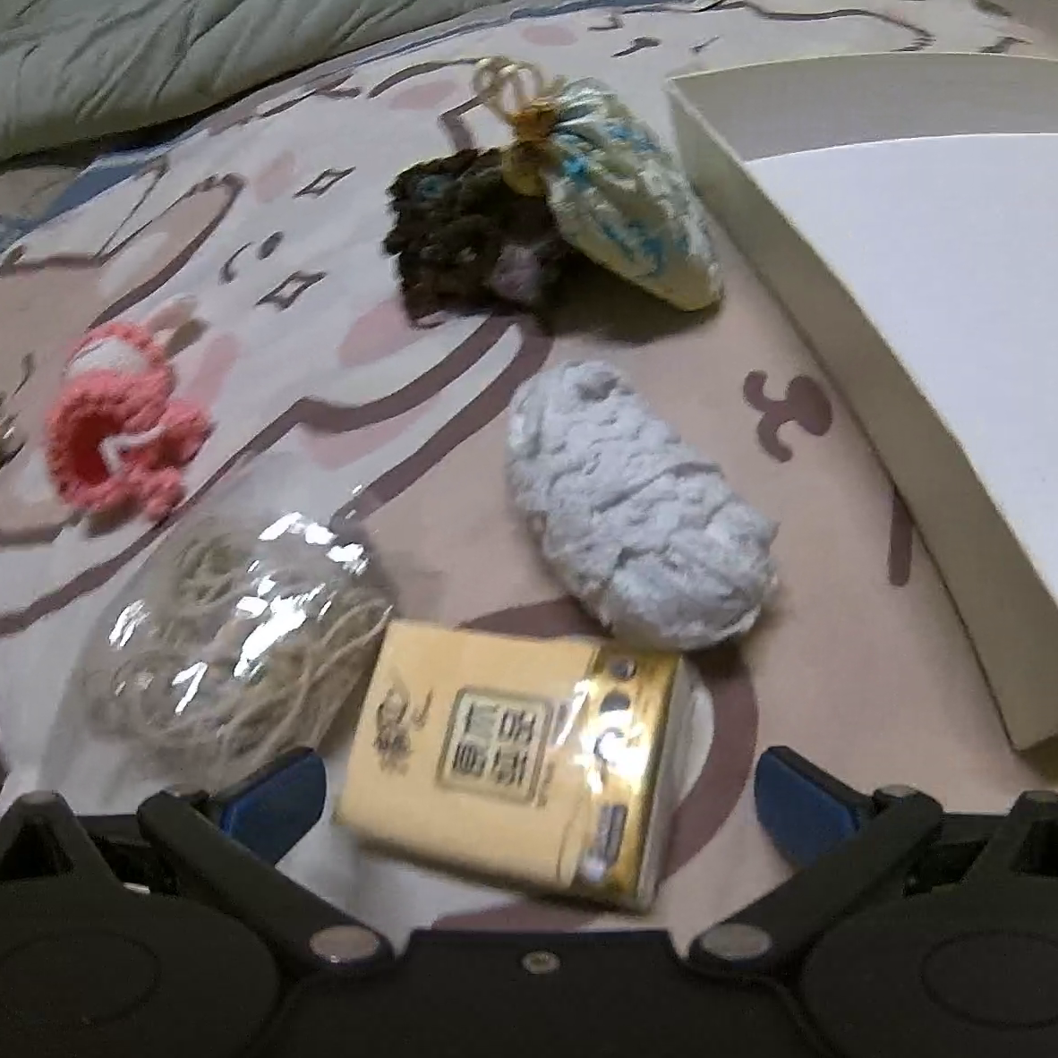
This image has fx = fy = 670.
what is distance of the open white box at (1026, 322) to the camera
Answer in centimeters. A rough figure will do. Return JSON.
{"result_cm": 18}
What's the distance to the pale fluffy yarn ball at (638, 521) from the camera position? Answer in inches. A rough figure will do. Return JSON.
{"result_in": 6}
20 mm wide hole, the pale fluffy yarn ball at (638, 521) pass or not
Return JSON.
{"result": false}
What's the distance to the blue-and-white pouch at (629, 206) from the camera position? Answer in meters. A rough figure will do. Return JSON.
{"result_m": 0.17}
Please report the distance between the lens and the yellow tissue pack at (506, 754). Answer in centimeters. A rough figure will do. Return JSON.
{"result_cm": 14}
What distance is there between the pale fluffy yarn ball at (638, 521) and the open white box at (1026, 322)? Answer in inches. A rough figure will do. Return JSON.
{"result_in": 7}
